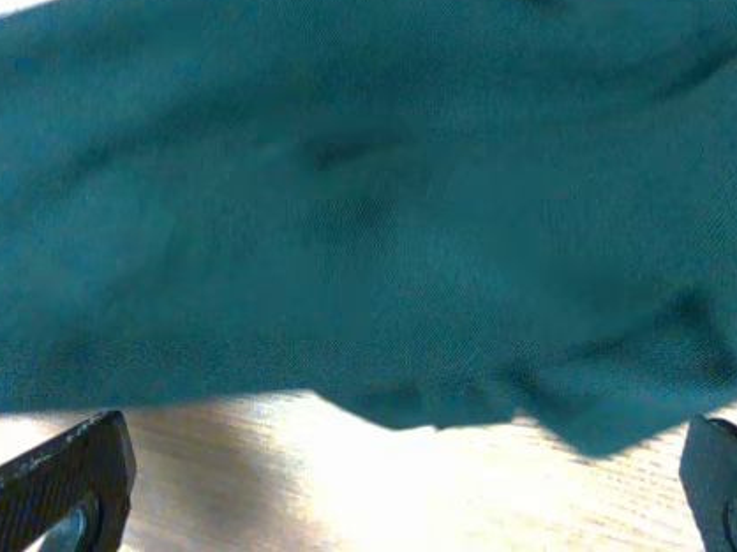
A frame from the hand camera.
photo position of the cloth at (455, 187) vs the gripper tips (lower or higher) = higher
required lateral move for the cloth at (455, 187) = right
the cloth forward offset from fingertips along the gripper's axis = 10 cm
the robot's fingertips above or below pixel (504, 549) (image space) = above
